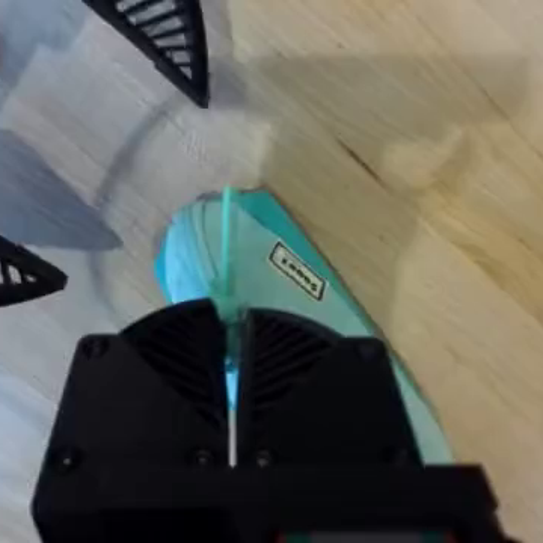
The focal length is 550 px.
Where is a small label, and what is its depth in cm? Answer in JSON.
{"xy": [285, 261], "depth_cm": 25.4}
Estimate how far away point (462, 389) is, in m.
0.33
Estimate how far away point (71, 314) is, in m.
0.32
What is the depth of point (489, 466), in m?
0.34
